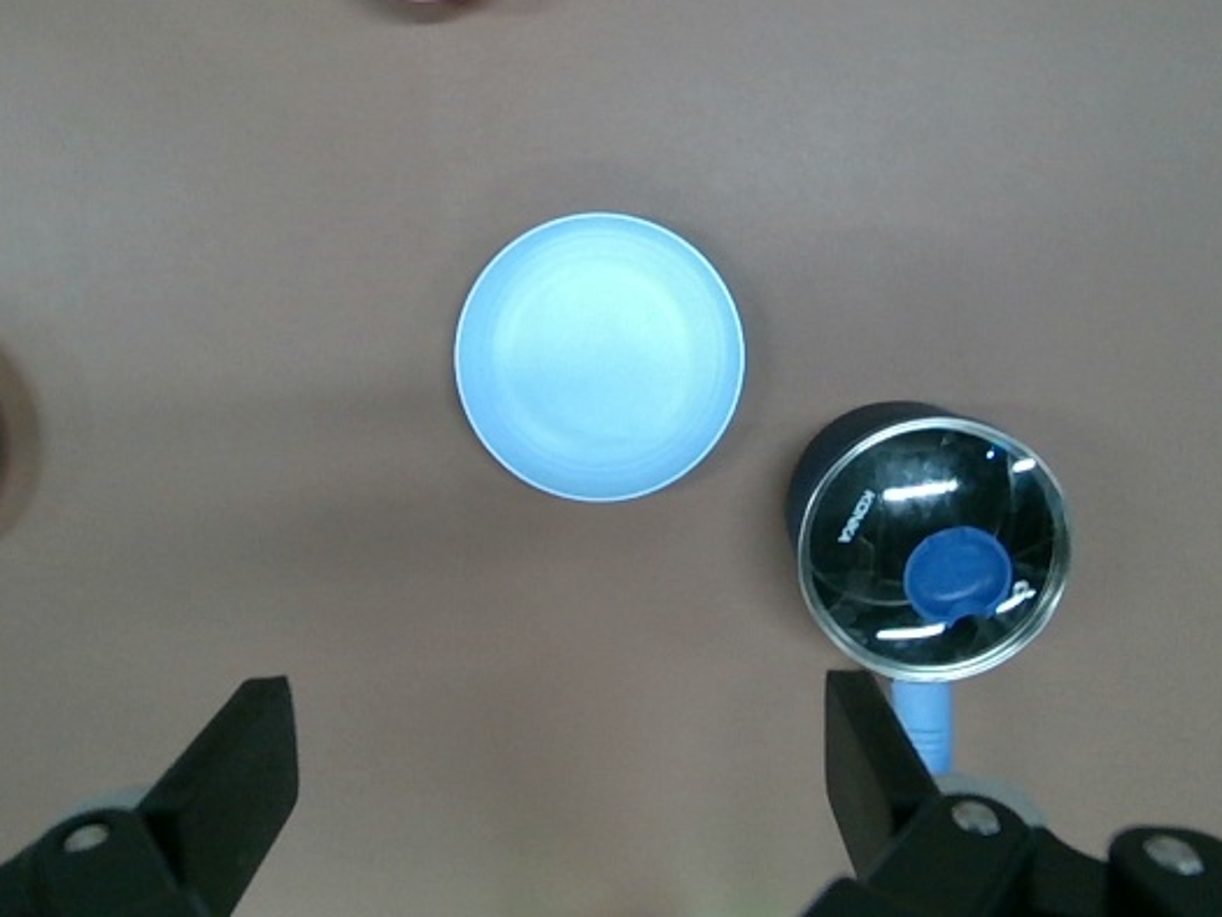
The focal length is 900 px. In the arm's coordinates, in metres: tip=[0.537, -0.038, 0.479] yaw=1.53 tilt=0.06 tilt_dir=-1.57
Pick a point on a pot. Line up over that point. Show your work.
Pot: pixel (936, 538)
Where the gripper would land: (636, 365)
Gap right in the picture ≈ 0.186 m
Gap up in the picture ≈ -0.096 m
Picture right, in the arm's axes = (cos(yaw), sin(yaw)) = (cos(1.53), sin(1.53)) = (0.041, 0.999)
Picture up, in the arm's axes = (-sin(yaw), cos(yaw)) = (-0.999, 0.041)
Move = gap right · picture right + gap up · picture up = 0.186 · (0.041, 0.999) + (-0.096) · (-0.999, 0.041) = (0.104, 0.182) m
New position = tip + move = (0.537, -0.038) + (0.104, 0.182) = (0.641, 0.144) m
Distance to move = √(0.104² + 0.182²) = 0.210 m
Lined up to begin with (within 0.02 m)? 0.210 ≥ 0.02, so no
